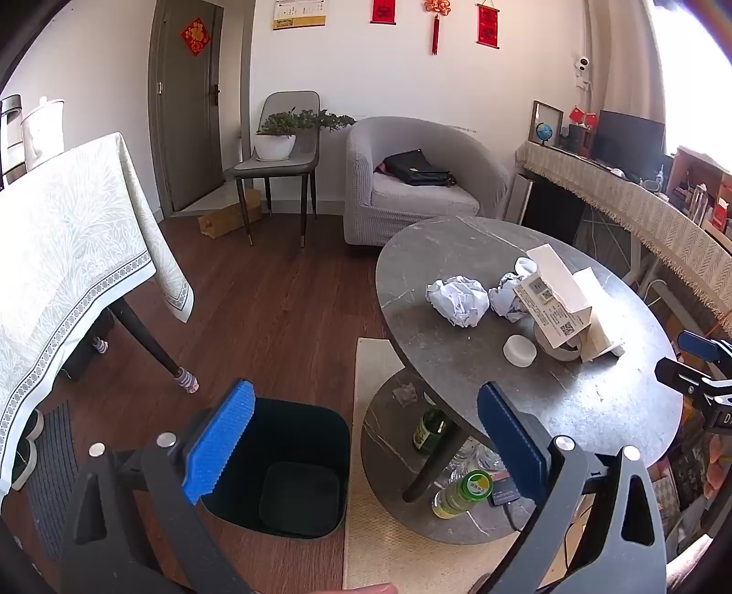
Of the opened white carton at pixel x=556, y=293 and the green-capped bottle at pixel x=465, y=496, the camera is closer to the opened white carton.
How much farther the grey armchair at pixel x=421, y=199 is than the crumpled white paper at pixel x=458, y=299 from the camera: eighty-five centimetres.
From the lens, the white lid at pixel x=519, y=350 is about twenty-two centimetres away.
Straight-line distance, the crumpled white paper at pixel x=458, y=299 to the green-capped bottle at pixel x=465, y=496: thirty centimetres.
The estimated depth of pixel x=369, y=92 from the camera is one hundred twenty-nine centimetres.
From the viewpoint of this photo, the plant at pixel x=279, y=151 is one hundred twenty-three centimetres away.
